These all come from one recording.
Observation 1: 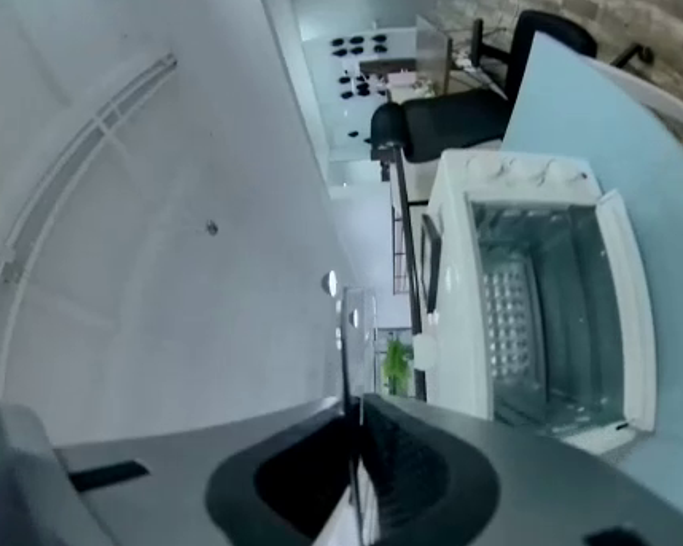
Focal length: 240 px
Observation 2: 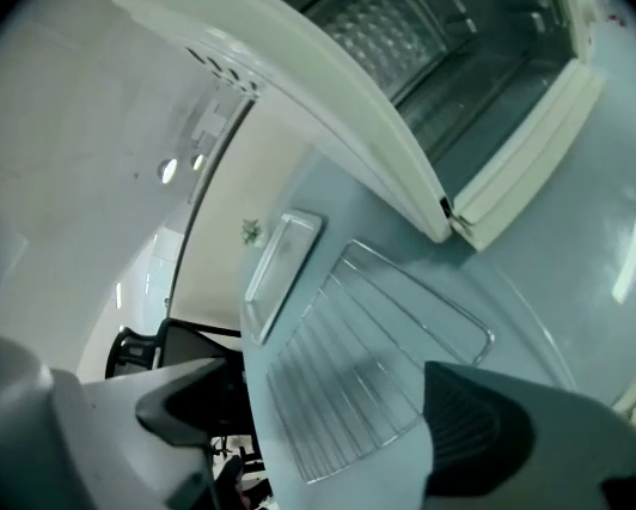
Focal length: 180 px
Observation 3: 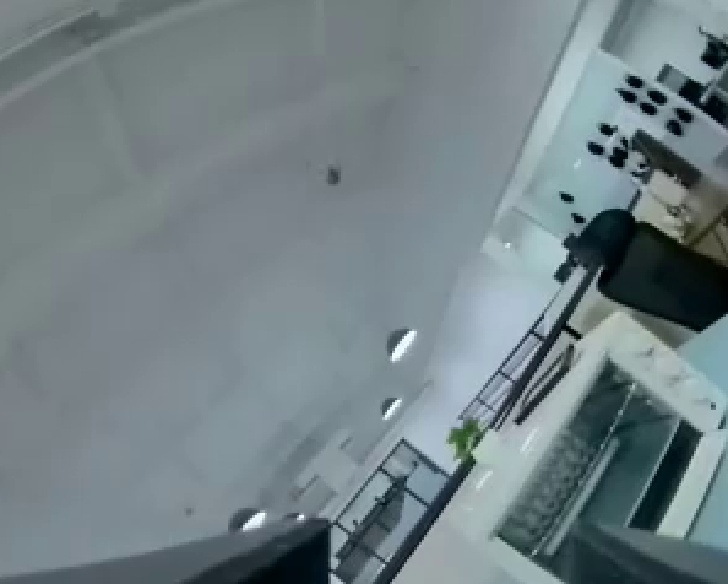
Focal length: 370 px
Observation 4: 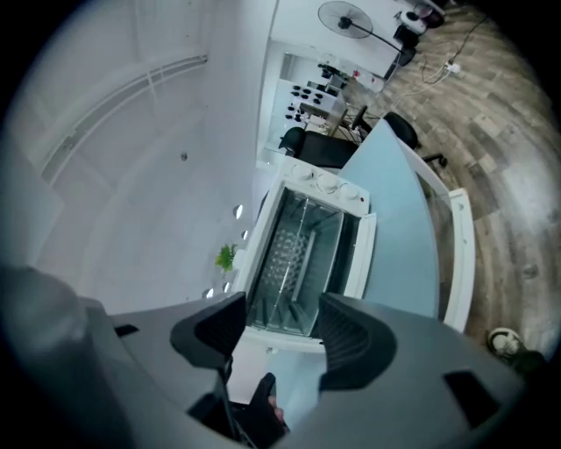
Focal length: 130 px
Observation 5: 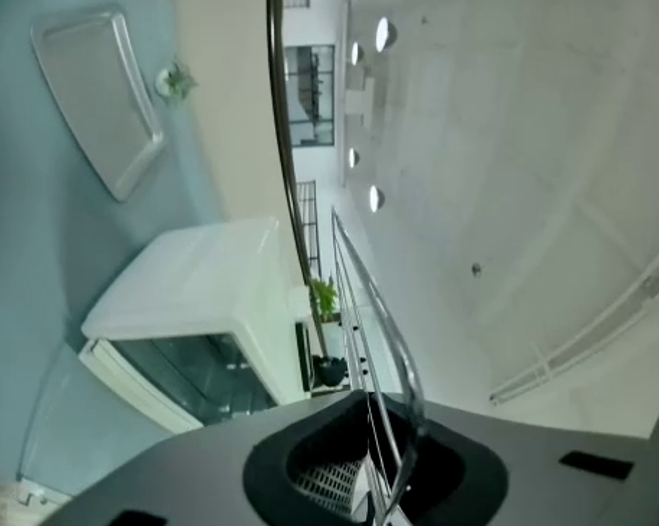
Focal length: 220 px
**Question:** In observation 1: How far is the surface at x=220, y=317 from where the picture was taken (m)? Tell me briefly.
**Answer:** About 3.17 meters.

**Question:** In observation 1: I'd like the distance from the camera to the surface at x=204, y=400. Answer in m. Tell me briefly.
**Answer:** Maybe 2.68 meters.

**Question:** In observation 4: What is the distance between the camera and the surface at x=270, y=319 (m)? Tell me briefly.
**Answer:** 0.28 meters, roughly.

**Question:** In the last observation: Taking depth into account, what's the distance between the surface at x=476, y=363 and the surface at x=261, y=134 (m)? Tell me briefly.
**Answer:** roughly 4.05 meters

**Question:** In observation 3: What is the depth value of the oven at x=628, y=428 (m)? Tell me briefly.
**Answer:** Somewhere near 0.55 meters.

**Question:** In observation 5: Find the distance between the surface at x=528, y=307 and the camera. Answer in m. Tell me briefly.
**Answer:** The depth is 2.02 meters.

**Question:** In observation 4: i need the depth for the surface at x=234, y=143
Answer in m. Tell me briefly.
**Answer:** Close to 3.35 meters.

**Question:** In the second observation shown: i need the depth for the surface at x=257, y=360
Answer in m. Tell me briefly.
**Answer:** 0.36 meters from the camera.

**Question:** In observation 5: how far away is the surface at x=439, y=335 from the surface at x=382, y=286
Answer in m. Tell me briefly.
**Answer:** My estimate is 1.45 meters.

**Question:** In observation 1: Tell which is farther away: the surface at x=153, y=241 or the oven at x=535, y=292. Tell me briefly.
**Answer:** That would be the surface at x=153, y=241.

